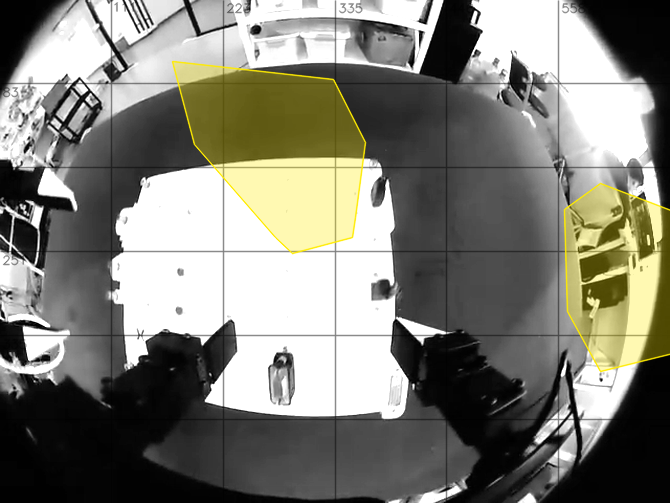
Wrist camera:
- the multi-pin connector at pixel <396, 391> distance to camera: 11.2 centimeters
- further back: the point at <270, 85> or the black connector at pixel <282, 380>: The point at <270, 85>
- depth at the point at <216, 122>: 24.0 centimeters
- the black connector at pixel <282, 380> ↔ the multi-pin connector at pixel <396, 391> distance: 7.5 centimeters
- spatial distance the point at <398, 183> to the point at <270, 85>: 23.5 centimeters
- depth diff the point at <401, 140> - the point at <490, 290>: 4.3 centimeters
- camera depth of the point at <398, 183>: 21.7 centimeters
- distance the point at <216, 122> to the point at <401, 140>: 24.1 centimeters
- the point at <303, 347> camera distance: 17.5 centimeters
